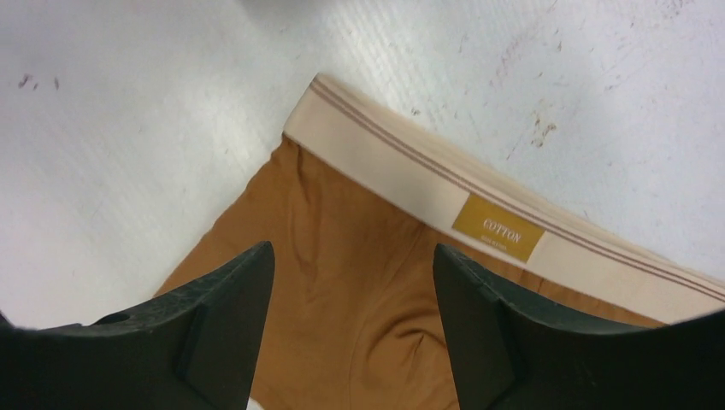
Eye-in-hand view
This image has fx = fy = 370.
Estimate the real-world distance between pixel (487, 53) and pixel (637, 313).
A. 20.1 cm B. 10.5 cm C. 5.5 cm D. 38.7 cm
A
Which is at a greater distance from the camera, pixel (487, 53) or pixel (181, 360)?
A. pixel (181, 360) B. pixel (487, 53)
B
Checking: how far is pixel (637, 313) from my camera right now?
A. 14.8 cm B. 24.8 cm C. 8.8 cm
B
Pixel (651, 231) vs pixel (158, 40): is the first one nearer the camera?
A. No B. Yes
A
